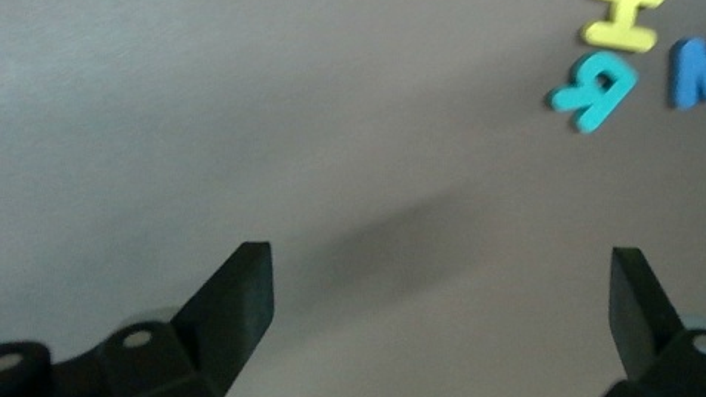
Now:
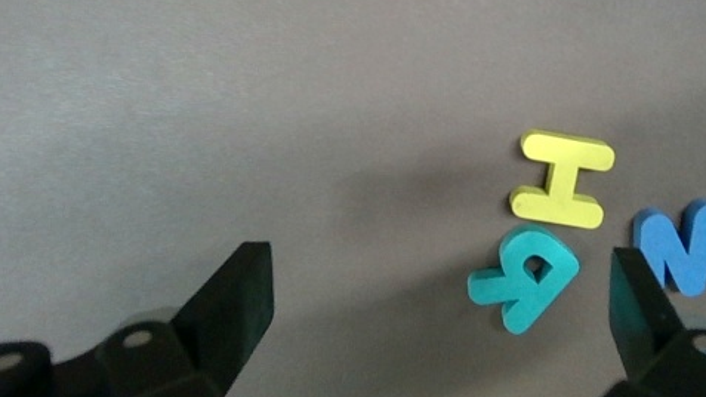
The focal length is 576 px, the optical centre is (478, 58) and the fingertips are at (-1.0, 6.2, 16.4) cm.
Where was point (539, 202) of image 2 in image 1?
[605, 32]
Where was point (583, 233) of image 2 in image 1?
[639, 55]
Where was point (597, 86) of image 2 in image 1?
out of view
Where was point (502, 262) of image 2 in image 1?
[576, 79]
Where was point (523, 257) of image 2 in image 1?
[593, 74]
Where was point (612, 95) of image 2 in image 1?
out of view
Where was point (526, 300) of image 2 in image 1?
[596, 107]
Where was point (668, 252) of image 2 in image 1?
[702, 67]
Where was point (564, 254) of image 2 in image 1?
[625, 70]
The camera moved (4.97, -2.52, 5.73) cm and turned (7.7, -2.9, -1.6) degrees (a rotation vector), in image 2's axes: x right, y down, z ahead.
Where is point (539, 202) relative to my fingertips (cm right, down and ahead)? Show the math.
Match in image 1: (605, 32)
Lens distortion: small
With the camera's turn undone = (605, 32) rotated by (-7.7, 2.9, 1.6) degrees = (636, 114)
Shift in x = 636 − 539 = 97 px
Pixels from centre = 636 − 478 = 158 px
Depth = (focal length × move right − pixels from centre × move ahead) ÷ shift = (576 × 4.97 − 158 × 5.73) ÷ 97 = (2862.72 − 905.34) ÷ 97 = 1957.38 ÷ 97 = 20.2 cm
Right of the camera = (x − centre x) × depth ÷ focal length = (539 − 478) × 20.2 ÷ 576 = 2.1 cm
Down from the camera = (y − centre y) × depth ÷ focal length = (202 − 58) × 20.2 ÷ 576 = 5.0 cm
Offset = (right, down, depth) − fingertips = (2.1, 5.0, 20.2) − (-1.0, 6.2, 16.4) = (3.1, -1.2, 3.8) cm
If I closed now, would that point be between the fingertips? no
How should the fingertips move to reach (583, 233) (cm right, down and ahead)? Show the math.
Match in image 1: (639, 55)
Lens distortion: small
With the camera's turn undone = (639, 55) rotated by (-7.7, 2.9, 1.6) degrees = (671, 138)
Shift in y = 138 − 233 = -95 px
Pixels from centre = 138 − 58 = 80 px
Depth = (focal length × move down − pixels from centre × move ahead) ÷ shift = (576 × (-2.52) − 80 × 5.73) ÷ (-95) = (-1451.52 − 458.4) ÷ (-95) = -1909.92 ÷ (-95) = 20.1 cm
Right of the camera = (x − centre x) × depth ÷ focal length = (583 − 478) × 20.1 ÷ 576 = 3.7 cm
Down from the camera = (y − centre y) × depth ÷ focal length = (233 − 58) × 20.1 ÷ 576 = 6.1 cm
Offset = (right, down, depth) − fingertips = (3.7, 6.1, 20.1) − (-1.0, 6.2, 16.4) = (4.7, -0.1, 3.7) cm
If I closed now, would that point be between the fingertips? no
